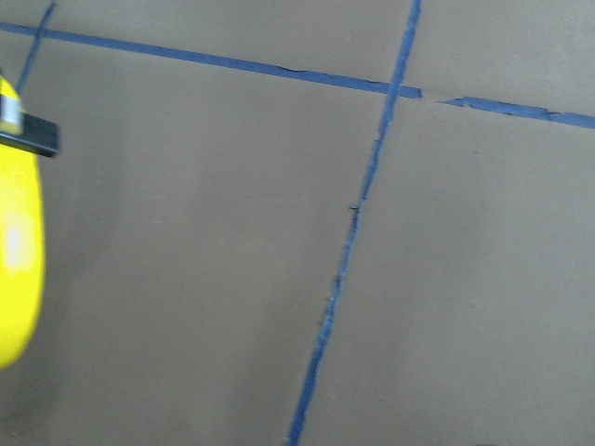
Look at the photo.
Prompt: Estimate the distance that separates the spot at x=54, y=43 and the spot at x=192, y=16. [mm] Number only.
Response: 165

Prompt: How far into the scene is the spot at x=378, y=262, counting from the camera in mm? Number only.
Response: 360

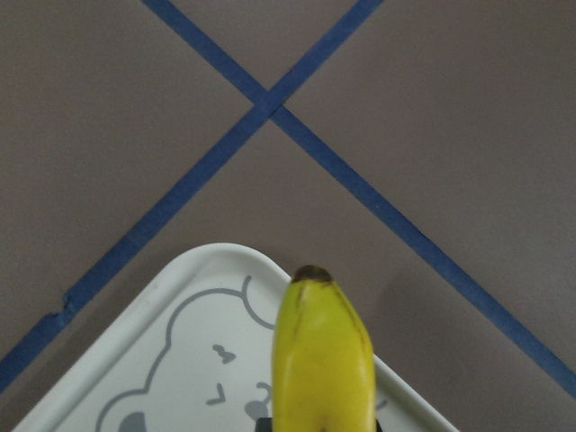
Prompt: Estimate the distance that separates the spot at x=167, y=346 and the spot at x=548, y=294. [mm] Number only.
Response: 187

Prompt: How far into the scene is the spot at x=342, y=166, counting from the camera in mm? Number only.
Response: 210

